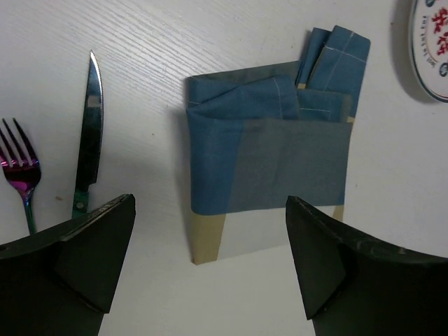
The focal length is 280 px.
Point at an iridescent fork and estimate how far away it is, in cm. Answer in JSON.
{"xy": [22, 171], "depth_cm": 22.8}
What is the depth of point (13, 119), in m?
0.218
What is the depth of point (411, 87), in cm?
35.9
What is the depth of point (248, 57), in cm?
27.1
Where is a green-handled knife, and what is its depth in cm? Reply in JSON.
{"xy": [94, 110], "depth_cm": 23.5}
